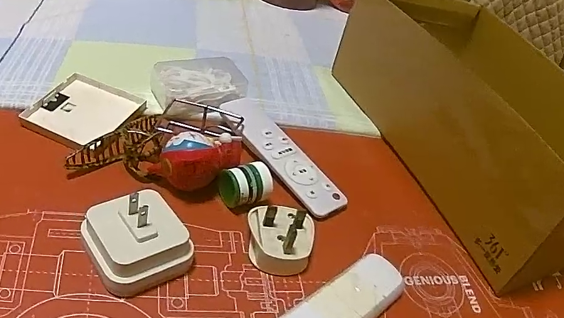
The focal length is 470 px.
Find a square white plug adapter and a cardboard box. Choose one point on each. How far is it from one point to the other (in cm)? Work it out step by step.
Square white plug adapter: at (137, 244), depth ~ 29.1 cm
Cardboard box: at (535, 176), depth ~ 29.4 cm
Difference across the image ~ 29.1 cm
Depth difference = 29.4 - 29.1 = 0.3 cm
Total distance = sqrt(difference across the image**2 + depth difference**2) = sqrt(29.1**2 + 0.3**2) = 29.1 cm
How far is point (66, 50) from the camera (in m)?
0.490
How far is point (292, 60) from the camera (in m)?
0.553
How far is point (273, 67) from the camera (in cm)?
53.4
